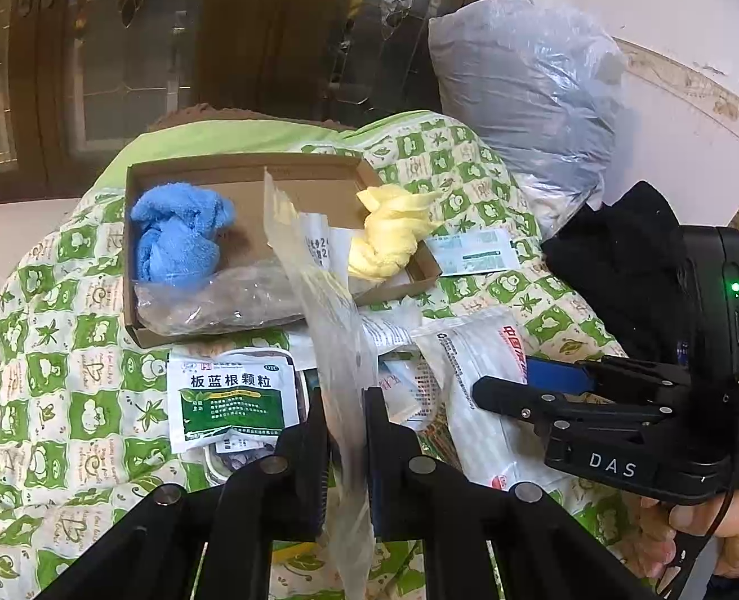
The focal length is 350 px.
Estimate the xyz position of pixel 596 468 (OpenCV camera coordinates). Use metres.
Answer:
(0.092, 0.066, 0.104)

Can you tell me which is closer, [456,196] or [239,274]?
[239,274]

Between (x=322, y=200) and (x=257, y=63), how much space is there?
0.893 m

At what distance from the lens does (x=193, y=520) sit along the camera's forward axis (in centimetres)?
6.0

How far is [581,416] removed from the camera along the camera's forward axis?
0.418 ft

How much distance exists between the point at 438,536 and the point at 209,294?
0.198 metres

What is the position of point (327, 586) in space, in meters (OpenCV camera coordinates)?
(-0.022, 0.170, 0.153)

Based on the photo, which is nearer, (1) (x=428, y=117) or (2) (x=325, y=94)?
(1) (x=428, y=117)

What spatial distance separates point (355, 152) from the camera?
456mm

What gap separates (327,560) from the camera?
6.53 inches

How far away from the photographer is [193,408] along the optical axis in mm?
176

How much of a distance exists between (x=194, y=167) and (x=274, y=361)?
0.252 meters

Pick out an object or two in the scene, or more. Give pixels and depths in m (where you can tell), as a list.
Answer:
- green-and-white quilt [53,389]
- black cloth [616,264]: 0.321 m
- blue towel [176,237]: 0.242 m
- green-labelled sachet [230,394]: 0.190 m
- small pink-rimmed tub [227,459]: 0.183 m
- clear bag [227,304]

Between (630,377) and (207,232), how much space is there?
0.313 m

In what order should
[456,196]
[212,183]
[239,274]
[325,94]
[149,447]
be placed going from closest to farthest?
[149,447], [239,274], [212,183], [456,196], [325,94]

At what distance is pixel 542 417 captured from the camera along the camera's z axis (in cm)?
13.6

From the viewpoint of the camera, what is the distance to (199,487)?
168 millimetres

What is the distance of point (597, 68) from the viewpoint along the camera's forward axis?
0.402m
